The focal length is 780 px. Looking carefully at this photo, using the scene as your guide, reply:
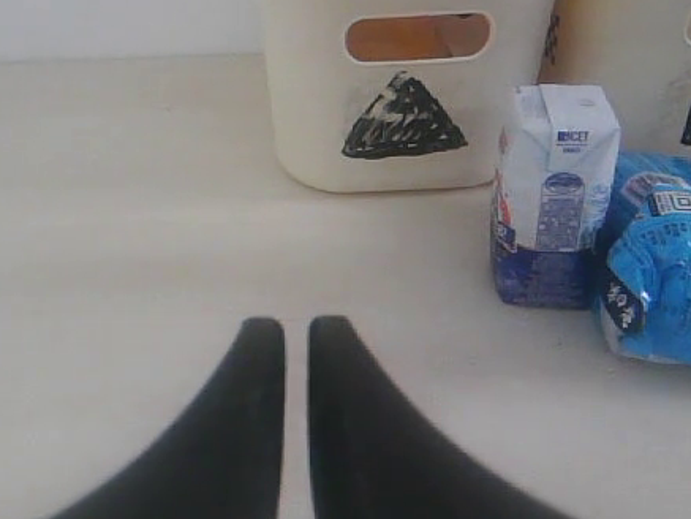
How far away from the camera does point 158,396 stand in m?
0.358

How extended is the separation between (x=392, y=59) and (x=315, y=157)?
0.249ft

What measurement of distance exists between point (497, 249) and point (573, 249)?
3.5 cm

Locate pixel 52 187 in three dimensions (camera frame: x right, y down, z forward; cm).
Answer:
(-19.2, -4.7, 50.0)

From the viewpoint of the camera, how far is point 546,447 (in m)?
0.337

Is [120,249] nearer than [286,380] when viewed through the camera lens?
No

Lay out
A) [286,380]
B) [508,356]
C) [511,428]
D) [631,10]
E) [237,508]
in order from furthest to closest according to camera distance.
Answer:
[631,10] → [508,356] → [511,428] → [286,380] → [237,508]

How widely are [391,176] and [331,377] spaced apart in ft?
1.259

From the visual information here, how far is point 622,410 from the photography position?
0.352 meters

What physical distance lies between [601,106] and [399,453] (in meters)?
0.292

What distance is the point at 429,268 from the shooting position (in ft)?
1.412

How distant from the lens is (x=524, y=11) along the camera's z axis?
411 millimetres

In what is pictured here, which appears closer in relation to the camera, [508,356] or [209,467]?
[209,467]

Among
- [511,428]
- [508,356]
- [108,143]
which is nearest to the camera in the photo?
[511,428]

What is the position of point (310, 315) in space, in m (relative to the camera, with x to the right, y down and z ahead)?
(-0.018, 0.029, 0.401)

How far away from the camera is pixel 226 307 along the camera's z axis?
1.330 feet

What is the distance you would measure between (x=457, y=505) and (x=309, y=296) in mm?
344

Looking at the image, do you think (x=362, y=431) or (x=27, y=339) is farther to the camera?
(x=27, y=339)

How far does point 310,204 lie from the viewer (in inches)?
18.97

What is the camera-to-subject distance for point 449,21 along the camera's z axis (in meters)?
0.465

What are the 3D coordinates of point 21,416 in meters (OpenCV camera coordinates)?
(-0.145, 0.070, 0.349)

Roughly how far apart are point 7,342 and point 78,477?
0.099 meters

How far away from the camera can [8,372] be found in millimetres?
370
